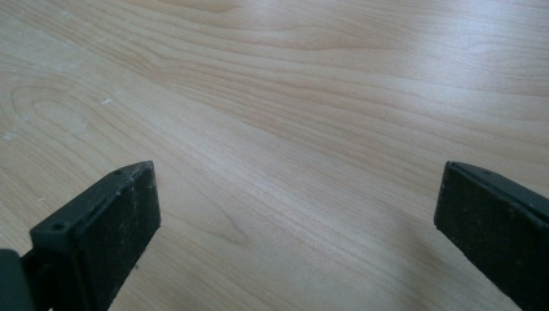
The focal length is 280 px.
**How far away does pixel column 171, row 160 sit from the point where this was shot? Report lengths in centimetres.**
13.3 centimetres

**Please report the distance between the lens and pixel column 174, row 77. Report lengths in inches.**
6.4 inches

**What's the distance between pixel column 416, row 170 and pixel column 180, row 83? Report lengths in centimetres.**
12.9 centimetres

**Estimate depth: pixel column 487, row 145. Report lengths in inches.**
4.8 inches

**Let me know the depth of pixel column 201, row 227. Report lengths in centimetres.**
11.4 centimetres

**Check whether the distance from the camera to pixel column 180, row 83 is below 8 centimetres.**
No

